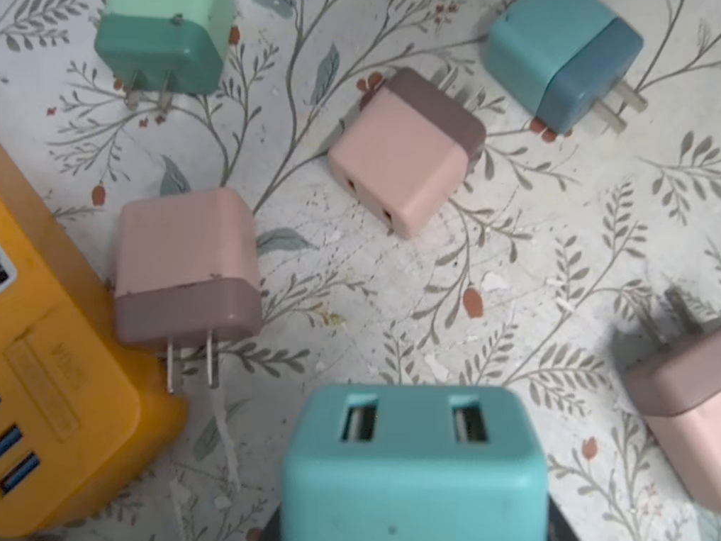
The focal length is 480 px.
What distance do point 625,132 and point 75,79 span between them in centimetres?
23.6

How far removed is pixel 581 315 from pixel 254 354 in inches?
4.77

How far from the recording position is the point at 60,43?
0.222m

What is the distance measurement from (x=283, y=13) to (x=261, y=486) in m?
0.183

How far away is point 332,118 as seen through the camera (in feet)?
0.657

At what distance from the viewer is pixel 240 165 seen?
19.9cm

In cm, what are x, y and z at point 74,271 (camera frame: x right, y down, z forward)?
(-9.9, 0.0, 17.9)

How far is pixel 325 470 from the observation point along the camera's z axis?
0.233 feet

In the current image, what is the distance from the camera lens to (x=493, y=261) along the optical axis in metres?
0.179

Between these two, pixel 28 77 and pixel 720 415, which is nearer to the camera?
pixel 720 415

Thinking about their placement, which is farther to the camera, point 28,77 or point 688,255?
point 28,77

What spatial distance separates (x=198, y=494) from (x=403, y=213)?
0.368 feet

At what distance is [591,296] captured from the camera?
0.564 feet

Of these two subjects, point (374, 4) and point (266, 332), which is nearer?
point (266, 332)

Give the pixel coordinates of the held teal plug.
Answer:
(415, 511)

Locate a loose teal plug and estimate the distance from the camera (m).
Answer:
[561, 48], 0.167 m

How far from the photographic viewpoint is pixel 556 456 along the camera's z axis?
0.161 meters

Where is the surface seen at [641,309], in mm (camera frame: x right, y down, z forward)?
(105, 13, 169)

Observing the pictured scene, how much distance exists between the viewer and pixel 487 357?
17.1cm
